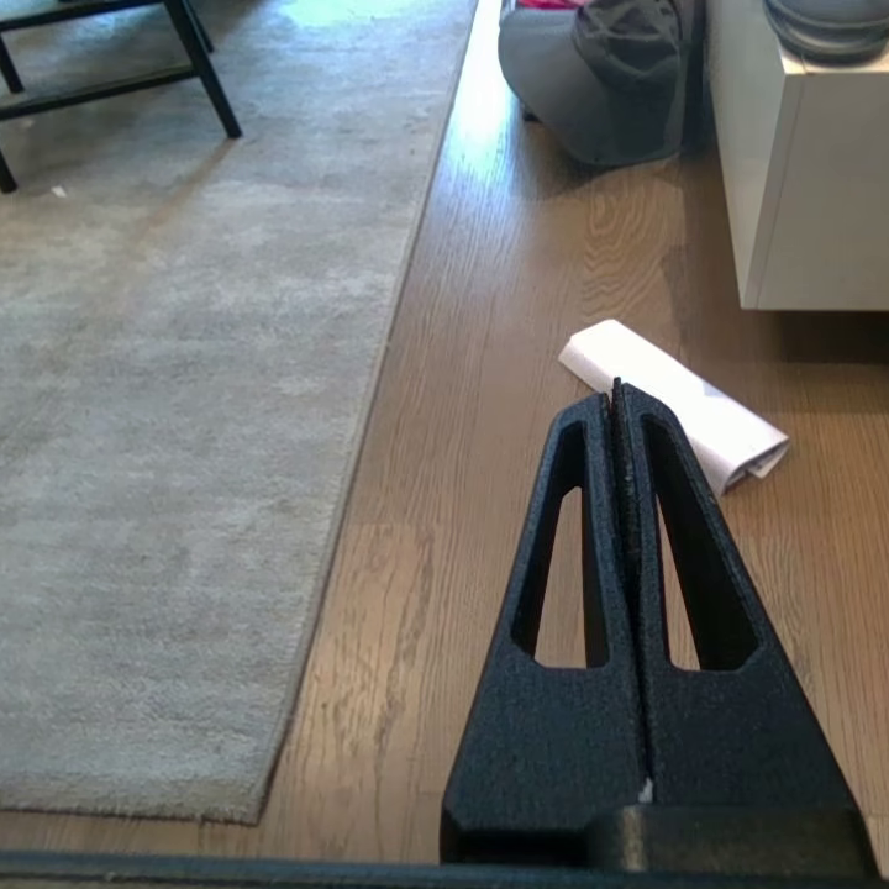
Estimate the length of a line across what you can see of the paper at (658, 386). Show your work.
Real span ≈ 30.7 cm
Opposite edges: (589, 327), (764, 476)
Apparent span = sqrt((764 - 589)^2 + (476 - 327)^2) = 230 px
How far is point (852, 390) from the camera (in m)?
1.025
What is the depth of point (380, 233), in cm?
126.7
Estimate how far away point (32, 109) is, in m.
1.326
